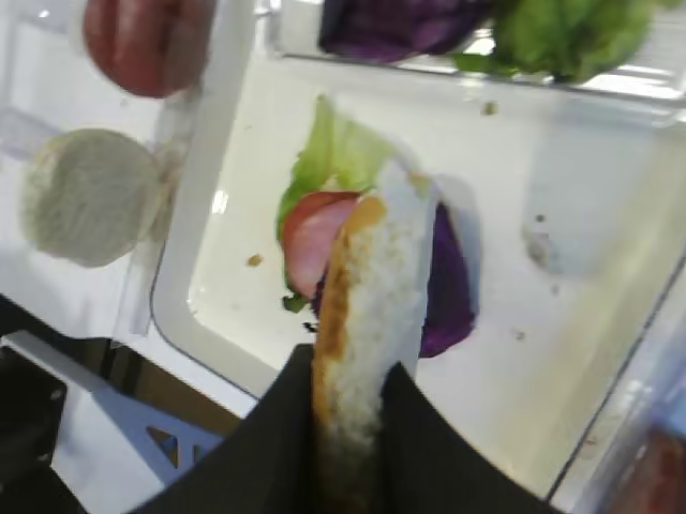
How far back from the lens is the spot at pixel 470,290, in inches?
10.9 inches
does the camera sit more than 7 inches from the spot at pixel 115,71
yes
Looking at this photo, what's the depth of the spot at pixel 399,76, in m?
0.276 metres
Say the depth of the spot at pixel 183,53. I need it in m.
0.305 metres
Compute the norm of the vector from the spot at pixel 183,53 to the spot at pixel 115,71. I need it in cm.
4.0 centimetres
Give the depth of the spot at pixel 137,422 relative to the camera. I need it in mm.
464 millimetres
